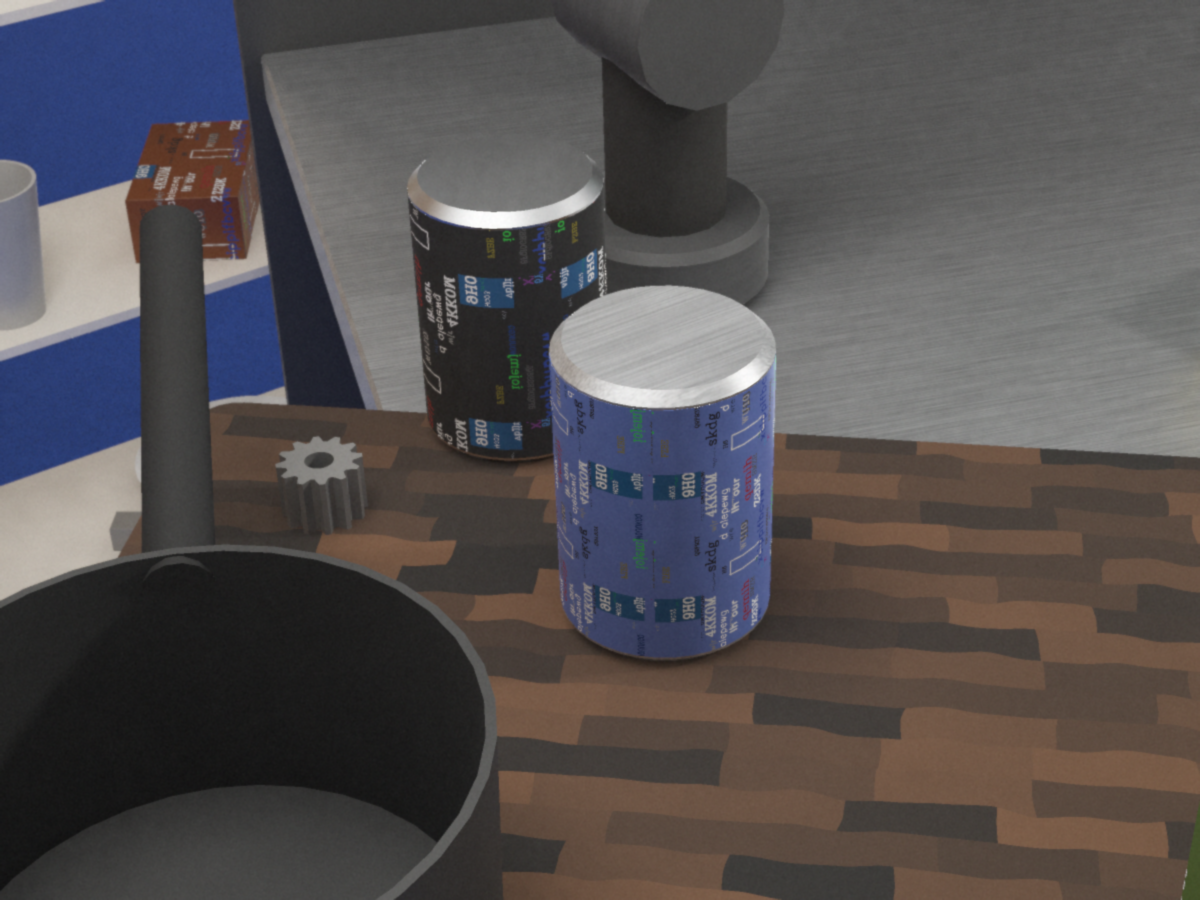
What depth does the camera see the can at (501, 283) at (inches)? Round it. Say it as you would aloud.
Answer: Twenty-nine inches
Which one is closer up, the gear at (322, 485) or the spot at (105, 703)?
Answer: The spot at (105, 703)
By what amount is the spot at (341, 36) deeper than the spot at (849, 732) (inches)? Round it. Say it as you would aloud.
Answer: Nineteen inches
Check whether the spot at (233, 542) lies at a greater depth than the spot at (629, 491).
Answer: Yep
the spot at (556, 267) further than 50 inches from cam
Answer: Nope
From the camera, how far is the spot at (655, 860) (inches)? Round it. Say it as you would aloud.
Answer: Twenty-four inches
